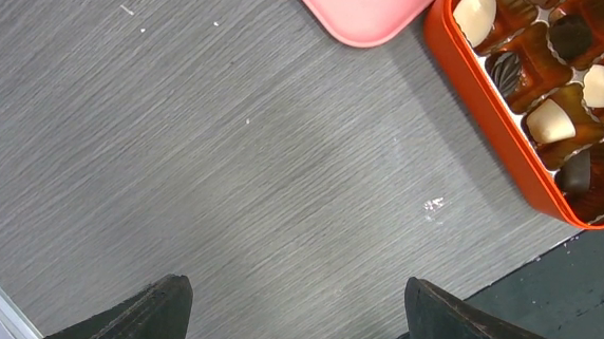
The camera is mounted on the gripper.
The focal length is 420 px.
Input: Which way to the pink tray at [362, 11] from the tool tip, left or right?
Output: right
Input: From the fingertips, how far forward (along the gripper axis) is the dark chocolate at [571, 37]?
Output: 186 mm
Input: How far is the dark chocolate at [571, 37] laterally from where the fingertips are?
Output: 178 mm to the right
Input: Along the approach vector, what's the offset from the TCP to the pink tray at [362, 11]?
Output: 224 mm
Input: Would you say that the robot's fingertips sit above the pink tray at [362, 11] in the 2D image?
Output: no
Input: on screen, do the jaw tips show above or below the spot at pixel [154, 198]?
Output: below
